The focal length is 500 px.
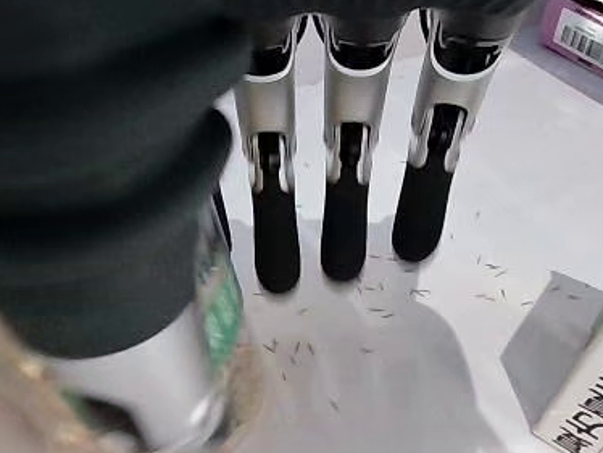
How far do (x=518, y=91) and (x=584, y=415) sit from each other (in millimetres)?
175

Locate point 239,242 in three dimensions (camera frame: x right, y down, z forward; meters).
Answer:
(-0.020, 0.006, 0.162)

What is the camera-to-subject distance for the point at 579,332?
12.6 centimetres

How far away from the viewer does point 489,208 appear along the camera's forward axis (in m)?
0.168

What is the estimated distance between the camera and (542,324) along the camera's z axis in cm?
12.9

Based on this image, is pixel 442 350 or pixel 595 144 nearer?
pixel 442 350

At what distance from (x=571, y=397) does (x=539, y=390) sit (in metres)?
0.026

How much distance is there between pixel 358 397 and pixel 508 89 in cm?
17.3

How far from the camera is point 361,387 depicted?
0.118 meters

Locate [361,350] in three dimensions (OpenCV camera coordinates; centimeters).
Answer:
(1.6, 3.2, 12.6)

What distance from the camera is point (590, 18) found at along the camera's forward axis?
0.236 m

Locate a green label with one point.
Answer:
[223,307]

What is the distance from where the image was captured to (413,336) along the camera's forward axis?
0.421ft

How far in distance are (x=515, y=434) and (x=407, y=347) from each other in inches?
1.29

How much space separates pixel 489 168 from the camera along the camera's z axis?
0.186 metres

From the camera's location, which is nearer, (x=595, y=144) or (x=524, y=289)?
(x=524, y=289)

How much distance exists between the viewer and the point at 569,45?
248 mm
